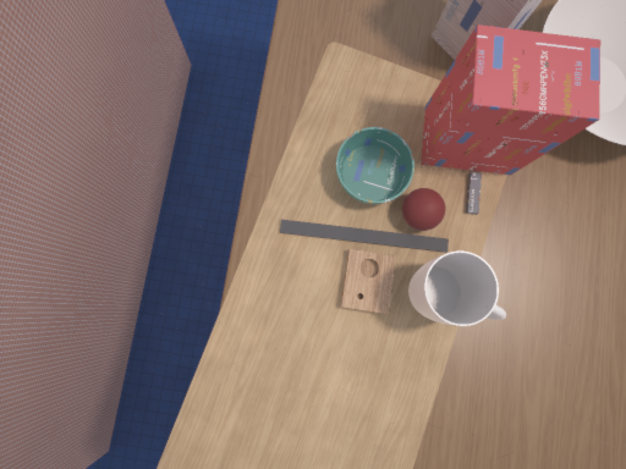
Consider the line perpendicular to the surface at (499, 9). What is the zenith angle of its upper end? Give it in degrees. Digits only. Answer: 90
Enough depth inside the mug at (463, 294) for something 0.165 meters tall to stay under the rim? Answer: no
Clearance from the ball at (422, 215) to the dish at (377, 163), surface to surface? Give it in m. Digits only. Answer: 0.007
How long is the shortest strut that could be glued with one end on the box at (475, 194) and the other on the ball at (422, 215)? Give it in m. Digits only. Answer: 0.040
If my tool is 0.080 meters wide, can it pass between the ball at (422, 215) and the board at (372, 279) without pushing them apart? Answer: no
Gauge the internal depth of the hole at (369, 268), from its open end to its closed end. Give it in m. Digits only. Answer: 0.010
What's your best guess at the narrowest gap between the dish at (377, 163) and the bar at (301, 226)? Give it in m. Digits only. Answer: 0.034
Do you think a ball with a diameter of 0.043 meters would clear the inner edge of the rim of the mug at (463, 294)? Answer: yes
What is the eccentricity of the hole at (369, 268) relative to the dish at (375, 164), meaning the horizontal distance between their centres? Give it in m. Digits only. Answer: 0.134
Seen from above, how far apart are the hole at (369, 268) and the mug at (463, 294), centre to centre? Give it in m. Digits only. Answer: 0.095
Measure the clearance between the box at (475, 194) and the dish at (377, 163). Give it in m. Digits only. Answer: 0.089
